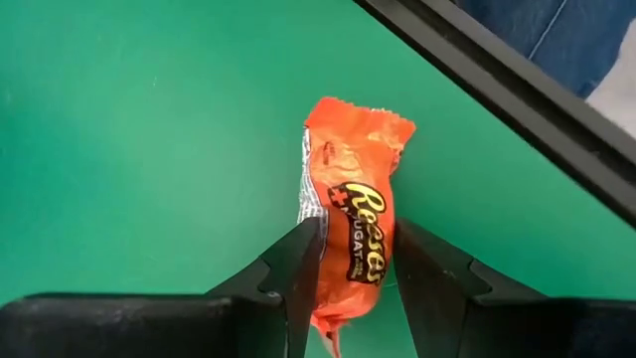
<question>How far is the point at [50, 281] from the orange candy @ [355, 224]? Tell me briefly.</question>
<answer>~0.136 metres</answer>
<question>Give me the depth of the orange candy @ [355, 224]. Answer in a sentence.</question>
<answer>It's about 0.094 metres away.</answer>
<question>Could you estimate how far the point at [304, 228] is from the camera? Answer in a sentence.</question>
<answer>The depth is 0.097 metres.</answer>
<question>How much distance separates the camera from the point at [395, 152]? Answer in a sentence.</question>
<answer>I'd say 0.104 metres.</answer>
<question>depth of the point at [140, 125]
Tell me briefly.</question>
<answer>0.136 metres, roughly.</answer>
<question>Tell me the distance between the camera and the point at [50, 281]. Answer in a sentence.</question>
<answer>It's about 0.136 metres away.</answer>
